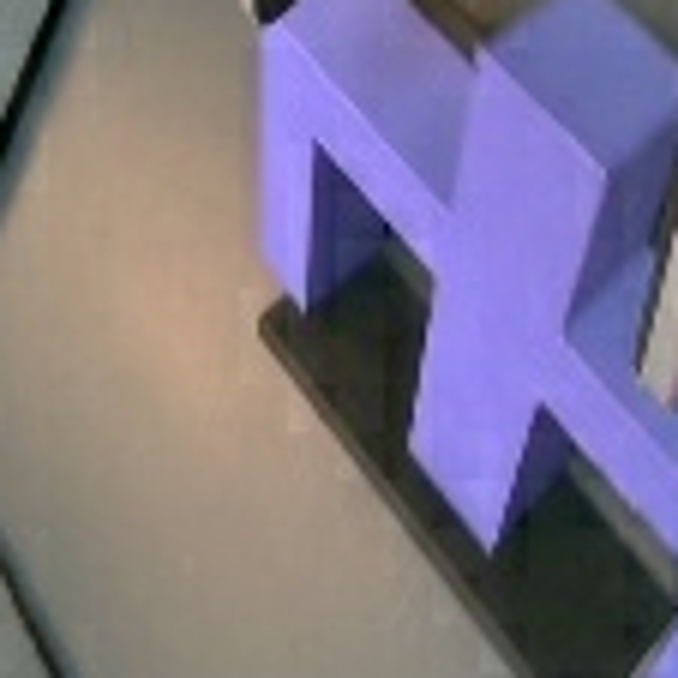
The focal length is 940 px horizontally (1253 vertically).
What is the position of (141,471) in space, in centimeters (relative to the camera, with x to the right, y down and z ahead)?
(-6.9, 3.5, 33.7)

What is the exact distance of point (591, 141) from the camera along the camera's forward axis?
6.19 inches

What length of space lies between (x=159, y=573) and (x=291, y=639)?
0.057 m

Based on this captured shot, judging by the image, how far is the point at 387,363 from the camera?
0.258 m

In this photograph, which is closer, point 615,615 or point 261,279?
point 615,615

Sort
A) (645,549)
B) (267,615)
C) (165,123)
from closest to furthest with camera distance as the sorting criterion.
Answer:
(645,549)
(267,615)
(165,123)

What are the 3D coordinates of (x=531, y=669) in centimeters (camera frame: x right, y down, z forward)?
(4.6, 5.9, 21.9)

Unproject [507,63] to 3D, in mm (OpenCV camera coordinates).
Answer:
(30, -37, 165)

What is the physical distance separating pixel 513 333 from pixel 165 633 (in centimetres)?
18.5

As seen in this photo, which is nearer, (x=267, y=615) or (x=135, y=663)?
(x=267, y=615)

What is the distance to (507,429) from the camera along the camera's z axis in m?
0.206

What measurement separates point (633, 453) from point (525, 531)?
0.065m

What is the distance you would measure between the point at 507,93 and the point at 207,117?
0.175 m

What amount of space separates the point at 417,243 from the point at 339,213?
49 mm

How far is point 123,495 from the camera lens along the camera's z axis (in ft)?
1.118

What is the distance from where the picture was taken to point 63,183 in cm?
35.9

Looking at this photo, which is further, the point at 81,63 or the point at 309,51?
the point at 81,63

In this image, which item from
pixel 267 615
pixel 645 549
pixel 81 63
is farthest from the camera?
pixel 81 63

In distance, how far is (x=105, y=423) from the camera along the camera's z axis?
1.136 feet

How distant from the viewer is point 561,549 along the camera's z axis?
23.6 cm

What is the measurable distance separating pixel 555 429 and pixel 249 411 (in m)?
0.123

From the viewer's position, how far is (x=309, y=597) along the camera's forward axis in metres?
0.298

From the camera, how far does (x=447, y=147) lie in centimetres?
20.2
